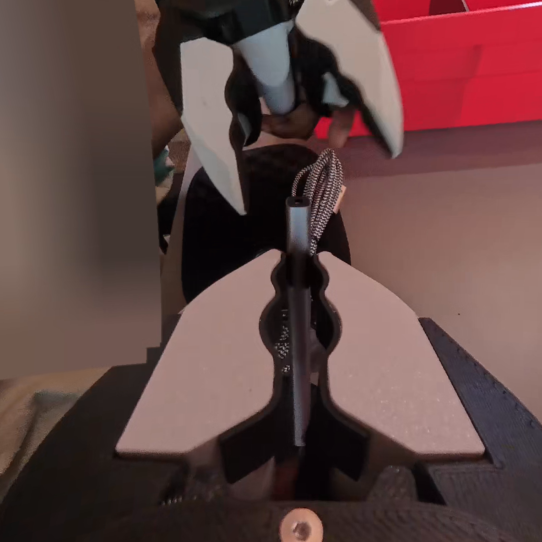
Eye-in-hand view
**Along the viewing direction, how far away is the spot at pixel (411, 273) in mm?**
Around 259 millimeters

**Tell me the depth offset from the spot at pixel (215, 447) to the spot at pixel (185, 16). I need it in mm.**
Around 128 millimeters

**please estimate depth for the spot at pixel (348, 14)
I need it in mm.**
Around 171 millimeters

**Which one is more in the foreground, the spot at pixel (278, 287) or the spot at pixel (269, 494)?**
The spot at pixel (278, 287)

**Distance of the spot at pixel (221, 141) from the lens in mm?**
Around 168 millimeters

